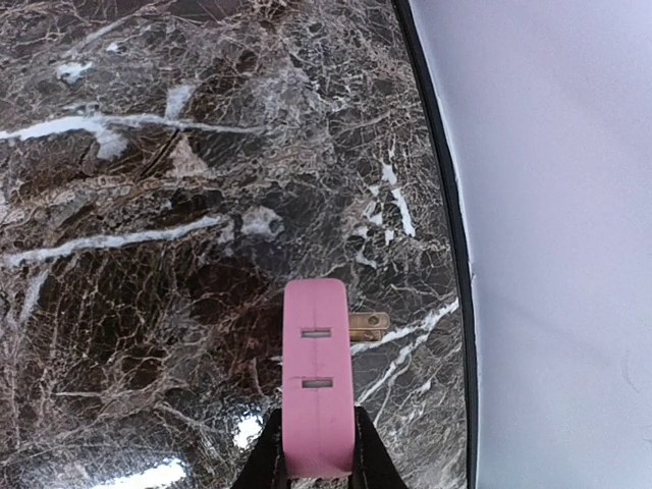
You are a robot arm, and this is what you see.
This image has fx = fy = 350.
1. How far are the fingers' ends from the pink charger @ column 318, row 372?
Looks like 0.9 in.
